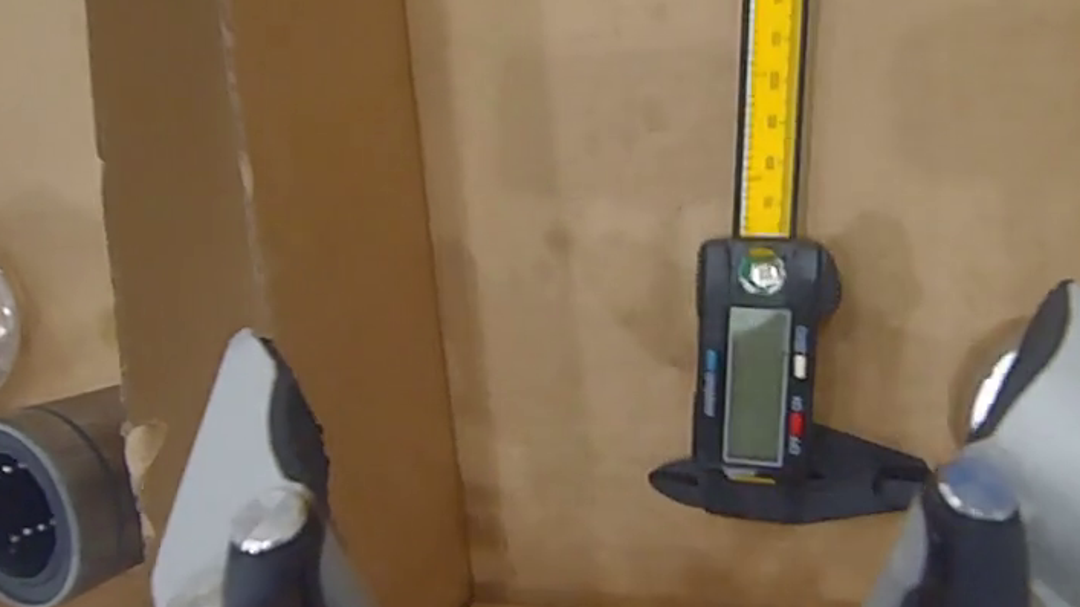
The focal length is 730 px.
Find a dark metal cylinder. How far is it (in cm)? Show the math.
Pixel: (11, 508)
Edge pixels: (23, 411), (66, 600)
Apparent size = √((66 - 23)² + (600 - 411)²) = 194 px
Real size ≈ 4.8 cm
Distance = focal length × real size / apparent size = 730 × 4.8 / 194 = 18.1 cm
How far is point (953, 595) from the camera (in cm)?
7.3
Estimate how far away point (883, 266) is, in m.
0.18
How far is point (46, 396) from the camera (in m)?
0.26
